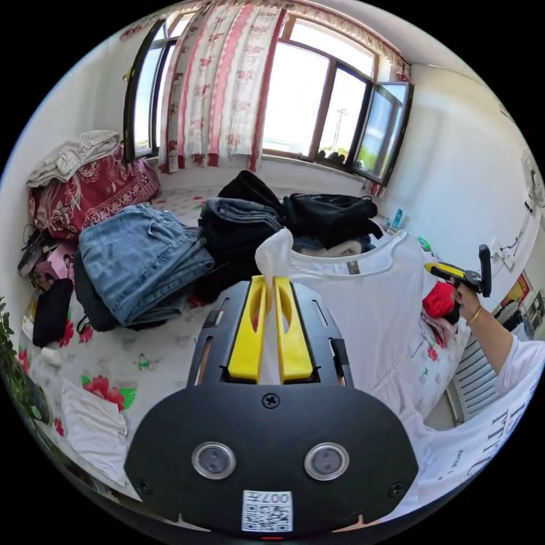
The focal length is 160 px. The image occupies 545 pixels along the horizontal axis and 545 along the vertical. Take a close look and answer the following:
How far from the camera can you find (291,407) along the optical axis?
44 mm

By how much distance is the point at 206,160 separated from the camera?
4.255 ft

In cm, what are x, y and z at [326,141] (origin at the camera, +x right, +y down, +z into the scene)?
(69.6, -185.5, 164.5)

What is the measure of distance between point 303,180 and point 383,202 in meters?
1.260

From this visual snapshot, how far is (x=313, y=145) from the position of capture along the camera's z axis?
5.346 feet

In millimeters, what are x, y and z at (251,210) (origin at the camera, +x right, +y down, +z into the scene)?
(-80, -230, 519)

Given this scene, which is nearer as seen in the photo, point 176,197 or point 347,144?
point 176,197

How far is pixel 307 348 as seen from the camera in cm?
7.1

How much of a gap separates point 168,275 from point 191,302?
0.218 metres

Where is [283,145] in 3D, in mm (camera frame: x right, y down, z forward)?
(105, -1644, 1580)

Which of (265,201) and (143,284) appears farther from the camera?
(265,201)

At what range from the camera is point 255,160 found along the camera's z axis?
1.373m

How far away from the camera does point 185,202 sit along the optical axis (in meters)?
1.217

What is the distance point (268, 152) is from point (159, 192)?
1354mm

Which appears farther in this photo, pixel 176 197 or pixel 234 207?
pixel 176 197

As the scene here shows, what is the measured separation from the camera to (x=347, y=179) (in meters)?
1.806

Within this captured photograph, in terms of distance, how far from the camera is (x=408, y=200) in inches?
60.20

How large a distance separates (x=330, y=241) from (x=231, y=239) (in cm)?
36.6

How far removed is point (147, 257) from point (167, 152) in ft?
5.204

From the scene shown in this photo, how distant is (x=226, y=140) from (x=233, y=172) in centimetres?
37.1

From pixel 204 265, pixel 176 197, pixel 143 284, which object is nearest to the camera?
pixel 143 284

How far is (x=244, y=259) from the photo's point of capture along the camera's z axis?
58.6cm

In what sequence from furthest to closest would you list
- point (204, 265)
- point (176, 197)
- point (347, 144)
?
point (347, 144)
point (176, 197)
point (204, 265)
